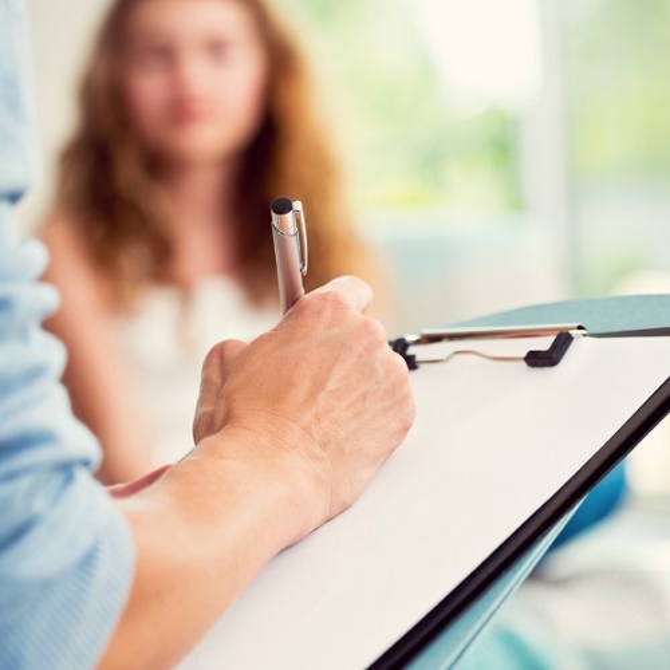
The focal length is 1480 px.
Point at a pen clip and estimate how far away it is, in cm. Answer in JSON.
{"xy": [300, 235], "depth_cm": 74.3}
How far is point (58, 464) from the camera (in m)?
0.539
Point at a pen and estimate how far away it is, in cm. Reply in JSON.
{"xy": [290, 249], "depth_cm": 71.4}
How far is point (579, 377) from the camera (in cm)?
72.4
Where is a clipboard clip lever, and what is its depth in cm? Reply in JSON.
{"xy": [471, 334], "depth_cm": 80.6}
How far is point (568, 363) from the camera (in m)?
0.738
